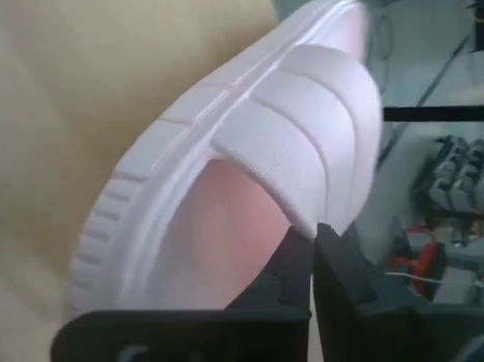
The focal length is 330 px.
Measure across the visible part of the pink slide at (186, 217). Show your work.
Real size ~ 12.8 cm
Edge pixels: (68, 304), (373, 82)
Size in the image = sqrt((373 - 68)**2 + (304 - 82)**2) = 377 px
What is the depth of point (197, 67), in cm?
18.4
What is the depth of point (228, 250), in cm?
14.2
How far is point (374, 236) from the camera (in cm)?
239.6
